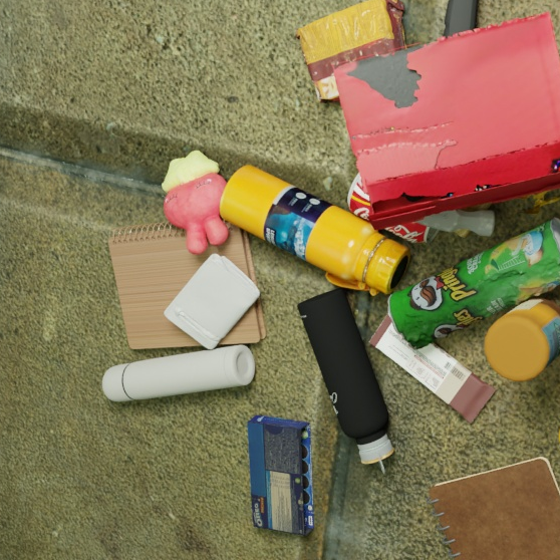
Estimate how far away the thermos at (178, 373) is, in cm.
123.5
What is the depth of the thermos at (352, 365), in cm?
113.0
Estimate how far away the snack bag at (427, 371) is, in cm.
111.3
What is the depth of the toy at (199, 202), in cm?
117.0
